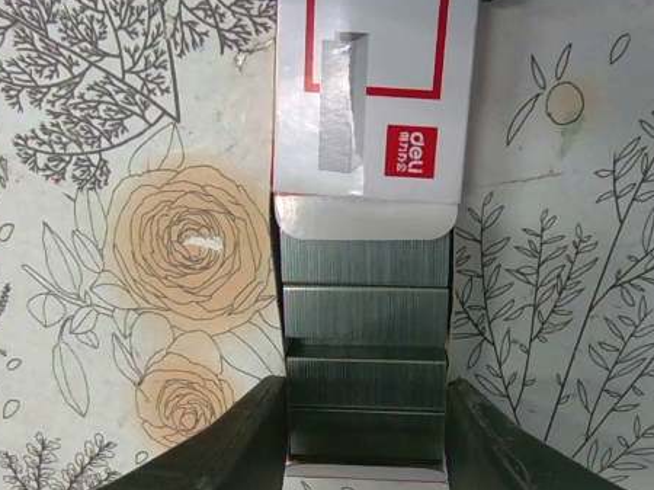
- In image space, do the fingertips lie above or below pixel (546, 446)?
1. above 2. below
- 1
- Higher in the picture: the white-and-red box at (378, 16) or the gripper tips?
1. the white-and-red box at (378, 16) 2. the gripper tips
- 1
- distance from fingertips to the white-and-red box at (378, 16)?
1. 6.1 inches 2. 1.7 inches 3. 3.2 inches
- 3
